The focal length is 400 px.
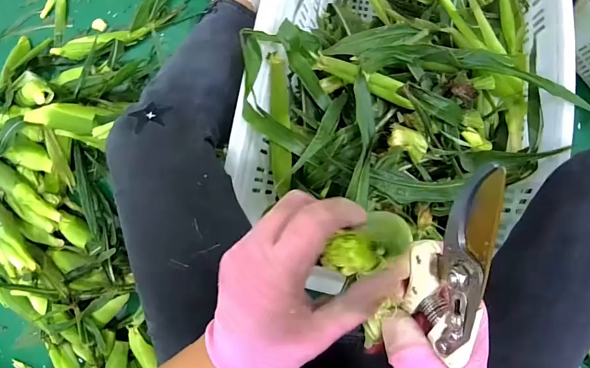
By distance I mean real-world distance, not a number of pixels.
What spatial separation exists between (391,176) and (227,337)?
1.093 ft

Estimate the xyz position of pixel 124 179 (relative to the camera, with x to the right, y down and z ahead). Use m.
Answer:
(-0.186, -0.006, 0.409)

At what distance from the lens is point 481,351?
21.0cm

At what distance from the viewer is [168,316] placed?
40.6 cm

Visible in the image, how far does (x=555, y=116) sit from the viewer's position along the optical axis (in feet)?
1.450

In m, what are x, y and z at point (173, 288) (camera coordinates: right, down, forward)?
(-0.128, 0.112, 0.400)

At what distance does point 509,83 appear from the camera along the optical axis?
1.614 ft

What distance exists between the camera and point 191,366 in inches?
10.77

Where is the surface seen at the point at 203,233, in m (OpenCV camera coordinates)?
(-0.096, 0.052, 0.408)

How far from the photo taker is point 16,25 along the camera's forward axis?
0.873 m

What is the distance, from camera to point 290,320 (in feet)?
0.729

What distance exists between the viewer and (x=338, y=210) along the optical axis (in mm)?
225

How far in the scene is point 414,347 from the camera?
20.4 centimetres
